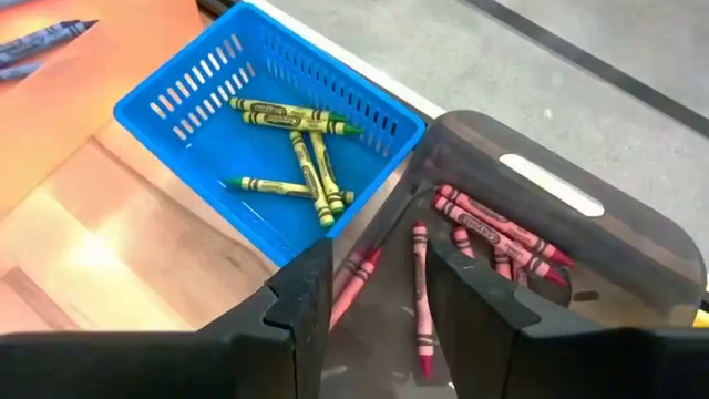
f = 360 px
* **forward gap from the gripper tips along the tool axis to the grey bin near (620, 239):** 0.071m
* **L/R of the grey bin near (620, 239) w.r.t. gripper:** right
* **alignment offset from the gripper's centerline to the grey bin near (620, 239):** 0.129m to the right and 0.031m down
